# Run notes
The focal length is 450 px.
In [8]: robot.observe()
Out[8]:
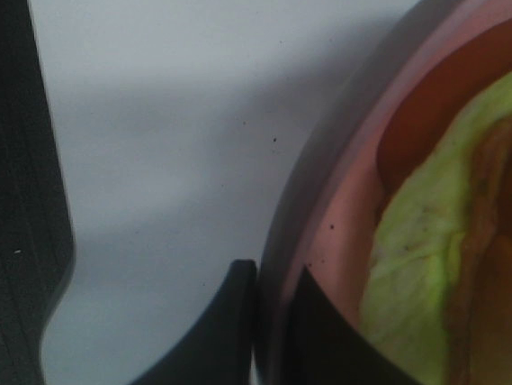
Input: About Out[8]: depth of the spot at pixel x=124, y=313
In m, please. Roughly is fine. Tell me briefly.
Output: The depth of the spot at pixel x=124, y=313 is 0.24 m.
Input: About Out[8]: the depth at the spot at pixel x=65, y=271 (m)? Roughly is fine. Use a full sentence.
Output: The depth at the spot at pixel x=65, y=271 is 0.22 m.
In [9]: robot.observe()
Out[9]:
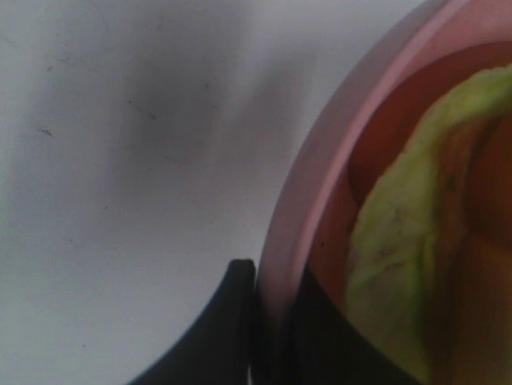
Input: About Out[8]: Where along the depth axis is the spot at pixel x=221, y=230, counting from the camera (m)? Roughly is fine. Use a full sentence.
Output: Seen from the camera, the spot at pixel x=221, y=230 lies at a depth of 0.24 m.
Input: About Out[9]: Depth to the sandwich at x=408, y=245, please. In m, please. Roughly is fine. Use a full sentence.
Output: The z-distance from the camera to the sandwich at x=408, y=245 is 0.12 m.
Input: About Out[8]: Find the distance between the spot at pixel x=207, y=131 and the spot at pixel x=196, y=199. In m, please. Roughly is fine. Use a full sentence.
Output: The 3D distance between the spot at pixel x=207, y=131 and the spot at pixel x=196, y=199 comes to 0.04 m.
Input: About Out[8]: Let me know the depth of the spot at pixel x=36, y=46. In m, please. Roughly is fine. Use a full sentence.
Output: Along the camera's viewing axis, the spot at pixel x=36, y=46 is 0.18 m out.
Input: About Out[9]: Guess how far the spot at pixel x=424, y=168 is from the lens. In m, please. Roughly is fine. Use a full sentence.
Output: The camera sees the spot at pixel x=424, y=168 at a depth of 0.11 m.
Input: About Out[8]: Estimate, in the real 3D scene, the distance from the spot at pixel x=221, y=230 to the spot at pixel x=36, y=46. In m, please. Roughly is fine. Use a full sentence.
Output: In the real scene, the spot at pixel x=221, y=230 and the spot at pixel x=36, y=46 are separated by 0.12 m, point to point.
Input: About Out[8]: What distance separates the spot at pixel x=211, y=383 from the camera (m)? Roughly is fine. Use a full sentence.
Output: The spot at pixel x=211, y=383 is at a depth of 0.07 m.
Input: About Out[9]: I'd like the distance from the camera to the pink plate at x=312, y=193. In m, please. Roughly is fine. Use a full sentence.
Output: The pink plate at x=312, y=193 is at a depth of 0.09 m.
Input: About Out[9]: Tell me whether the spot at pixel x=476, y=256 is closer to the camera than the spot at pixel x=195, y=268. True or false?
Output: True.
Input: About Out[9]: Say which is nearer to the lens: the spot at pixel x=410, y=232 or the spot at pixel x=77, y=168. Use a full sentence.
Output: In the comparison between the spot at pixel x=410, y=232 and the spot at pixel x=77, y=168, the closer to the camera is the spot at pixel x=410, y=232.
